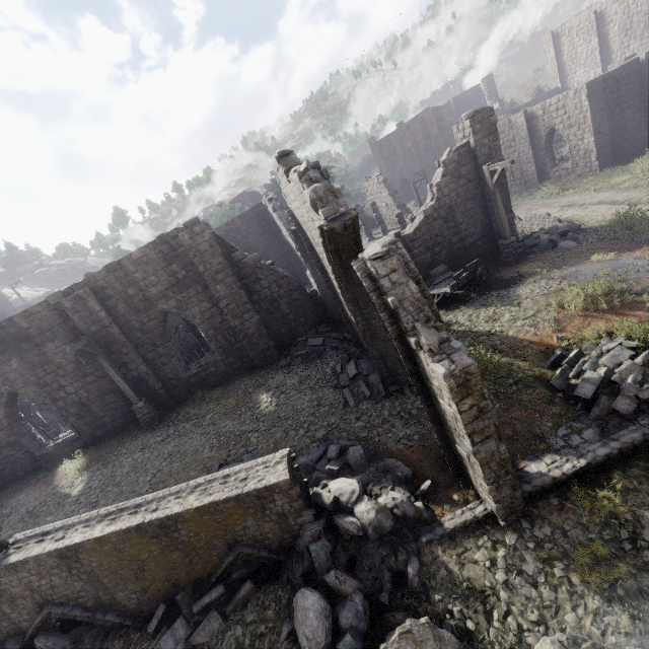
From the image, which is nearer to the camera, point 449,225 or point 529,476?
point 529,476

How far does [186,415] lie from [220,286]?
5.87m

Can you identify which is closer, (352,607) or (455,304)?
(352,607)

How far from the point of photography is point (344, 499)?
7332 mm

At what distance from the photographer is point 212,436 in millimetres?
11844

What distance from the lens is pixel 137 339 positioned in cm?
1484

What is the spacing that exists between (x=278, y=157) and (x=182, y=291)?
8105 mm

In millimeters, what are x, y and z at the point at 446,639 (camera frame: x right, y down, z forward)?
(1856, 4783, 4930)

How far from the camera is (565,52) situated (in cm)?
3891

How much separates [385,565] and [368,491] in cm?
147

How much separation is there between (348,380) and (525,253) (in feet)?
38.6

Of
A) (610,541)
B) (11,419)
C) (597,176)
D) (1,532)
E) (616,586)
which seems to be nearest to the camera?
(616,586)

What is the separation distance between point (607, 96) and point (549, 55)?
2738 cm

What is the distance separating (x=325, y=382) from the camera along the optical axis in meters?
12.2

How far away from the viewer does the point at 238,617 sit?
665cm

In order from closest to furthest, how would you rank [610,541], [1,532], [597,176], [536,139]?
[610,541]
[1,532]
[597,176]
[536,139]

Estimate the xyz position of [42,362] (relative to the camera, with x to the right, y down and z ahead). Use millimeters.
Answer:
(-12382, 1667, 14227)

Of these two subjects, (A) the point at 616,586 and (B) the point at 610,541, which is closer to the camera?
(A) the point at 616,586

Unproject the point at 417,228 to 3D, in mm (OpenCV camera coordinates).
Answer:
(4633, -4785, 16203)

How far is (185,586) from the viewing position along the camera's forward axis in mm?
7000

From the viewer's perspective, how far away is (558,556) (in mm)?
5902

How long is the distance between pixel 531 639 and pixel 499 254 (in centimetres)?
1630

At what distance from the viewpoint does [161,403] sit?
51.1ft
